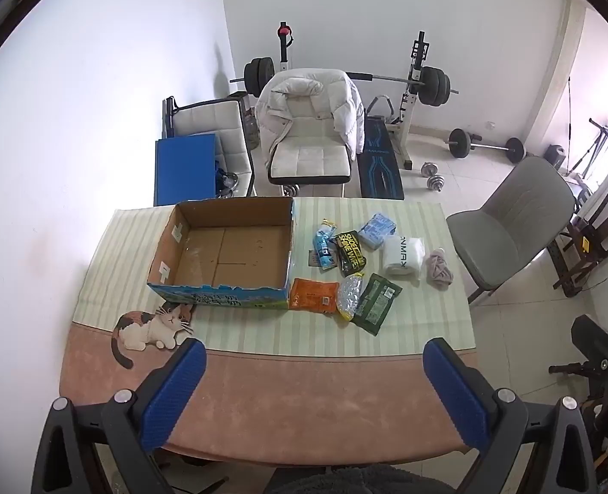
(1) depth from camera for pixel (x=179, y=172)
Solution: 3.7ft or so.
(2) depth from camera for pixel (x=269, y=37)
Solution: 5.3ft or so.
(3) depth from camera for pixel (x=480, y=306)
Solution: 4.1ft or so.
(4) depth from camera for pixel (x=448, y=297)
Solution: 1.9ft or so.
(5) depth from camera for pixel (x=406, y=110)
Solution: 6.0ft or so.
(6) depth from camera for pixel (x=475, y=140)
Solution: 7.1ft or so.
